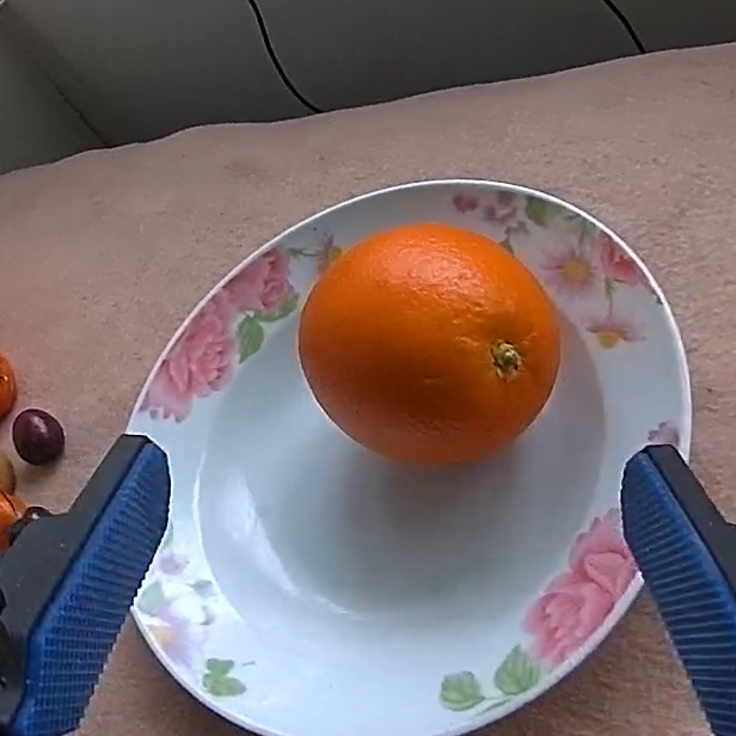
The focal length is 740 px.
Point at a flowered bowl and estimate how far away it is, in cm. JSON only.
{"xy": [333, 596], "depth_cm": 19.8}
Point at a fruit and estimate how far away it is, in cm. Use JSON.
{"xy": [427, 331], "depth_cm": 16.6}
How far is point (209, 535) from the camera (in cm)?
21.4
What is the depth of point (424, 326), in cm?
16.6
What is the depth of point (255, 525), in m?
0.220
